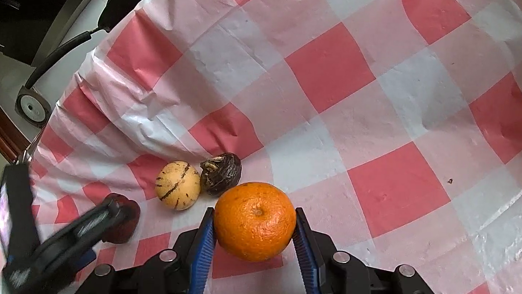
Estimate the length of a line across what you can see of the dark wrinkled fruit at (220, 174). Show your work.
True size: about 4.0 cm
Endpoints: (201, 183), (242, 166)
Apparent size = sqrt((242 - 201)^2 + (183 - 166)^2) = 44 px
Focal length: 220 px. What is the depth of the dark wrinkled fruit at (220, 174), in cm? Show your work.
Distance from the camera = focal length * true size / apparent size = 220 * 4.0 / 44 = 20.0 cm
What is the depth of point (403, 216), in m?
0.106
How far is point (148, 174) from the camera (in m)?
0.247
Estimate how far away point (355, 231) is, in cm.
11.8
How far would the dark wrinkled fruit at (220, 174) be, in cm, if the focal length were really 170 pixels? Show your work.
Distance from the camera = focal length * true size / apparent size = 170 * 4.0 / 44 = 15.5 cm
